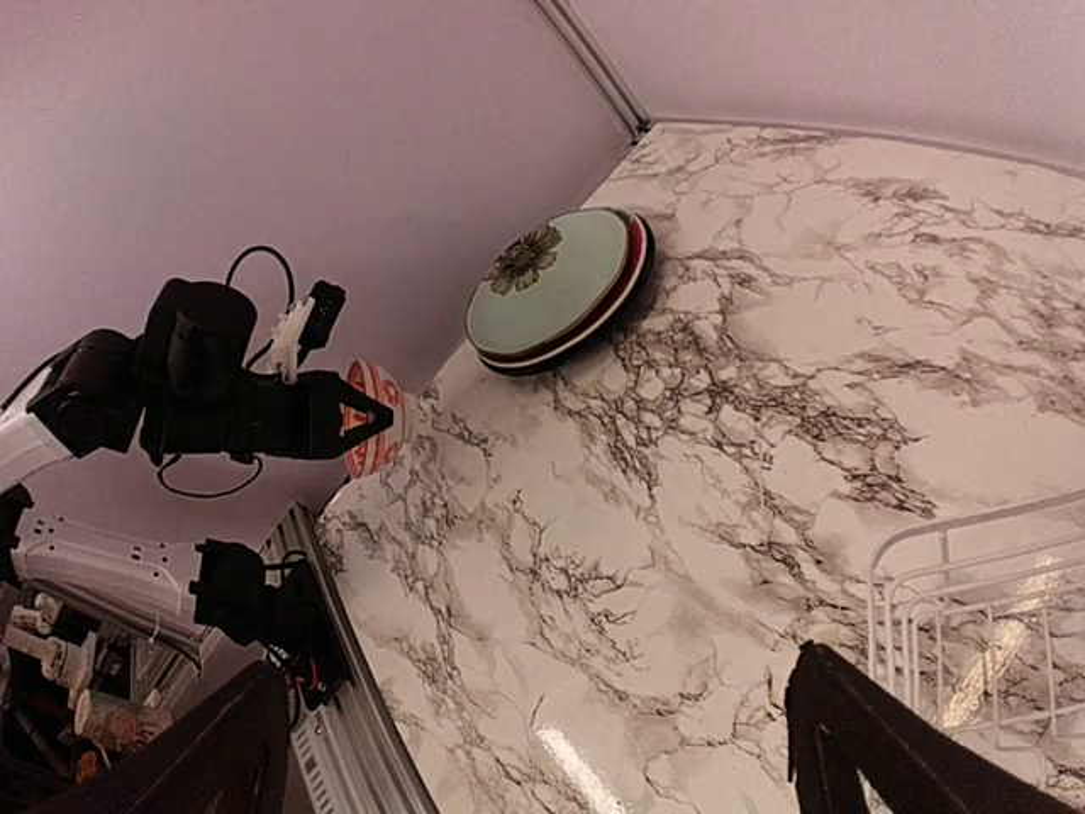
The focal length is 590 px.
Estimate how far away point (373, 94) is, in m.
0.610
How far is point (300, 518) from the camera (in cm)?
72.3
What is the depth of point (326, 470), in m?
0.766
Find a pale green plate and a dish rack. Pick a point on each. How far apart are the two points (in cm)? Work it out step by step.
Pale green plate: pixel (548, 280), depth ≈ 60.6 cm
Dish rack: pixel (977, 597), depth ≈ 24.2 cm
Offset across the image ≈ 32.4 cm
Depth offset = 60.6 − 24.2 = 36.4 cm
Straight-line distance = √(offset across the image² + depth offset²) = √(32.4² + 36.4²) = 48.7 cm
